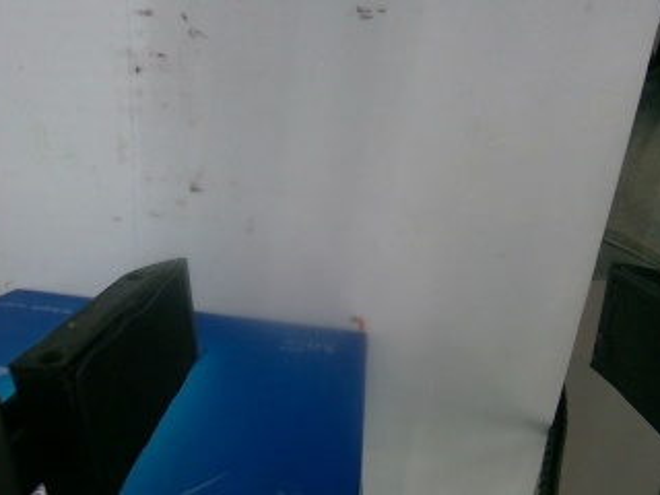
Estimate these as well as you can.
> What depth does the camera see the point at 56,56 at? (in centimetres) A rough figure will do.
about 27 cm
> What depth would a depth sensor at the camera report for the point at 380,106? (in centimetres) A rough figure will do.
about 26 cm
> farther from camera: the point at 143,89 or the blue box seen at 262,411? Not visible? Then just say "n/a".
the point at 143,89
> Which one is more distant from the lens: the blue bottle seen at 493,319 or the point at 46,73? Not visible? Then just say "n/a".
n/a
